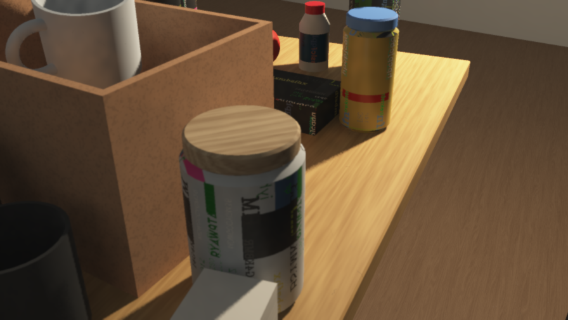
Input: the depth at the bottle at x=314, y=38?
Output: 84.7 cm
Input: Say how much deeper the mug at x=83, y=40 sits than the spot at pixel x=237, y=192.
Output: 10.3 cm
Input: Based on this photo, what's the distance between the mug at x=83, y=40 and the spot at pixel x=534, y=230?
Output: 160.4 cm
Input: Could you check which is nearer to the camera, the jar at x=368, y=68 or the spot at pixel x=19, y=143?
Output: The spot at pixel x=19, y=143
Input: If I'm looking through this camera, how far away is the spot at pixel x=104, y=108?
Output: 35.8 cm
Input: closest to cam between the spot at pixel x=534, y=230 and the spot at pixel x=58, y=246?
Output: The spot at pixel x=58, y=246
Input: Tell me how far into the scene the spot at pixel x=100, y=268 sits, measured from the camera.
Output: 44.7 cm
